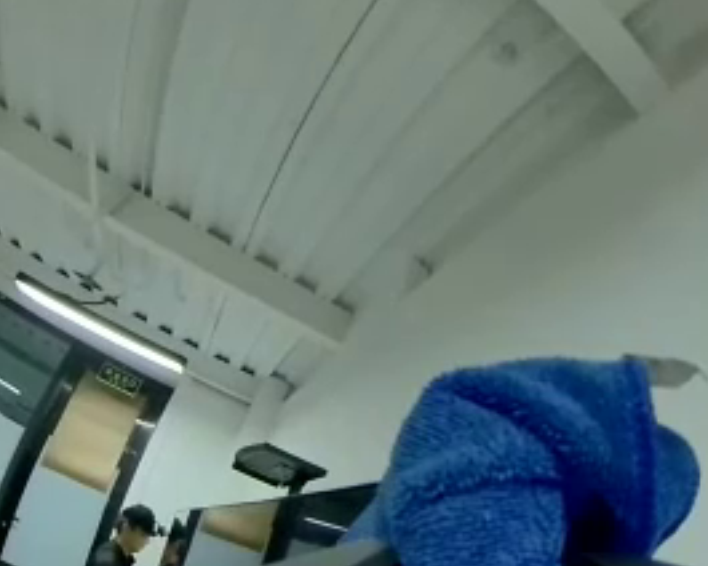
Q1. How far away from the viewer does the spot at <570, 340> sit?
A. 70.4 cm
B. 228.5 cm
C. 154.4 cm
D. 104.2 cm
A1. A. 70.4 cm

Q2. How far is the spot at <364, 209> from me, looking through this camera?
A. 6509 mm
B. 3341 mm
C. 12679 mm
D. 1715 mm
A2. D. 1715 mm

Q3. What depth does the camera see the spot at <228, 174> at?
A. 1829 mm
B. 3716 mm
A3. A. 1829 mm

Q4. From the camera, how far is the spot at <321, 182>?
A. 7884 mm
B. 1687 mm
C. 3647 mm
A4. B. 1687 mm

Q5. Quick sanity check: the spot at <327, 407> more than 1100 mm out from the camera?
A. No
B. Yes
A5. B. Yes

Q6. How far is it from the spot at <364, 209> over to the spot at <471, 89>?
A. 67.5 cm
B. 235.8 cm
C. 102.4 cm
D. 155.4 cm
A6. A. 67.5 cm

